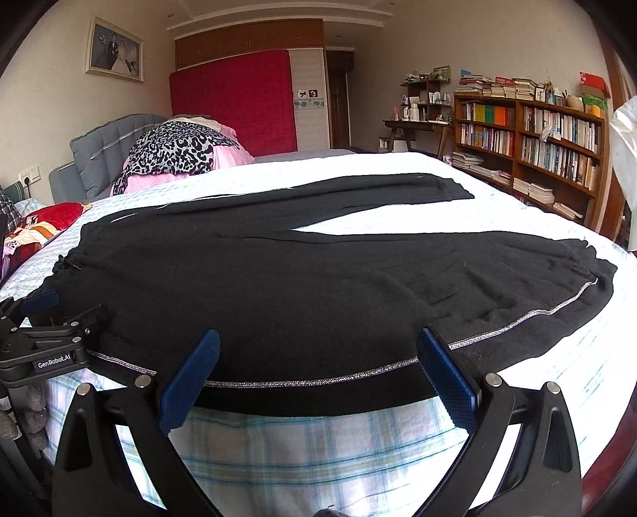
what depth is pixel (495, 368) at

10.7 centimeters

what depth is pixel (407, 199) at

39.8 centimeters

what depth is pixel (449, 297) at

16.5 centimeters

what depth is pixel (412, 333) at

14.3 centimeters

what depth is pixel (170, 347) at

14.3 centimeters

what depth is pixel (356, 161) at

67.4 centimeters

